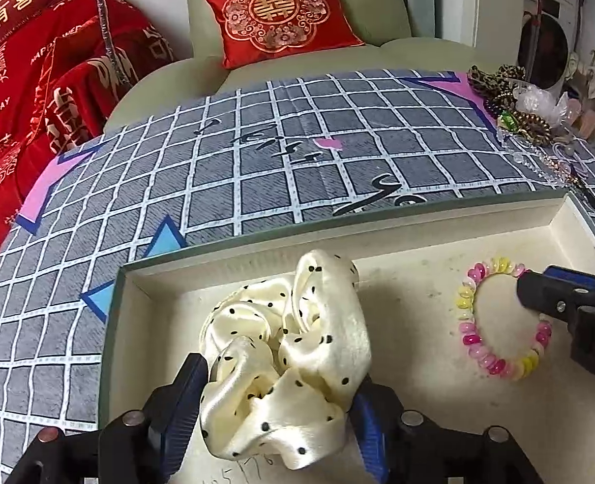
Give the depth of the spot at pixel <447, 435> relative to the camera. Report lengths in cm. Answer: 6.6 centimetres
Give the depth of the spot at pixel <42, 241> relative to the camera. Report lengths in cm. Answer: 22.1 centimetres
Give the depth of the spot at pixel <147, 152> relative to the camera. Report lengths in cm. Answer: 28.1 centimetres
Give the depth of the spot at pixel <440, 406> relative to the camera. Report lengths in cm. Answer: 11.0 centimetres
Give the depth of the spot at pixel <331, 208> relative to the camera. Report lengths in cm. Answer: 19.5 centimetres
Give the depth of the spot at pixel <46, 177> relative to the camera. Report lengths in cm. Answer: 31.0 centimetres
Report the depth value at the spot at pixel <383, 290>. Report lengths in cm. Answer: 15.1 centimetres
